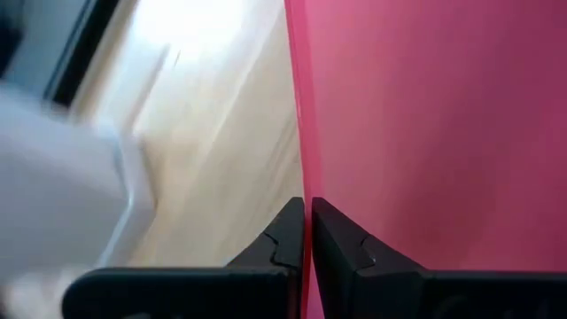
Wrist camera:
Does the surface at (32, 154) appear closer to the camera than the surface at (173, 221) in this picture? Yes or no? yes
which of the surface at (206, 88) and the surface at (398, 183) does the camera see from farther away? The surface at (206, 88), I'd say.
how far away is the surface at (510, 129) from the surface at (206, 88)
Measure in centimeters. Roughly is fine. Estimated: 19 centimeters.
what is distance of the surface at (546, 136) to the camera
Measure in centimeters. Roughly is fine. Roughly 13 centimeters from the viewpoint.
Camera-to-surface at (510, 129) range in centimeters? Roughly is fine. It's 14 centimeters away.
